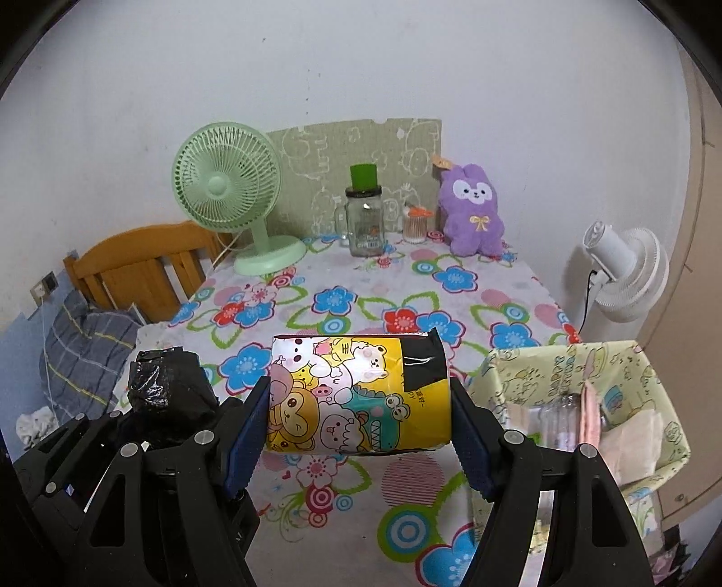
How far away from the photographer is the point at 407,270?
1.671 feet

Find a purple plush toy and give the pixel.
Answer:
(472, 209)

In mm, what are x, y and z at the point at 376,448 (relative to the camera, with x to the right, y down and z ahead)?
(6, 50, 91)

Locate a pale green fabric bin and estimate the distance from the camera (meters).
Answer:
(563, 370), 0.202 meters

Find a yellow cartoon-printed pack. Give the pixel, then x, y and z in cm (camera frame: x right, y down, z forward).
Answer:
(356, 398), at (-0.1, 3.2, 9.7)

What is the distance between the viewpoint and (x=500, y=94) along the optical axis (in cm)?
43.5

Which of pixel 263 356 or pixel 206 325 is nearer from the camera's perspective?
pixel 263 356

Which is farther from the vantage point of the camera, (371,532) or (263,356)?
(263,356)

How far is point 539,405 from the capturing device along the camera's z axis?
0.230 metres

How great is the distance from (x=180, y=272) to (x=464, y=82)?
3.056ft

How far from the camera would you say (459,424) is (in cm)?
8.7

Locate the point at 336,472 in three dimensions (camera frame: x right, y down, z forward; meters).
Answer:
(-0.021, 0.153, 0.230)

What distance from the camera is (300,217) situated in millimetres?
665

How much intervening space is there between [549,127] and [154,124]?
3.403 ft

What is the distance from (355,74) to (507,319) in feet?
1.902

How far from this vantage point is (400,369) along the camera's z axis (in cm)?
10.3

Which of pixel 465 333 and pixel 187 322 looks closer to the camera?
pixel 465 333

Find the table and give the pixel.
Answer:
[510, 289]

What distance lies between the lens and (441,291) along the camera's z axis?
1.462 ft

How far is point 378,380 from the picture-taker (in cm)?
10.2

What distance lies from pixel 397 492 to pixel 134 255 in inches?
38.32
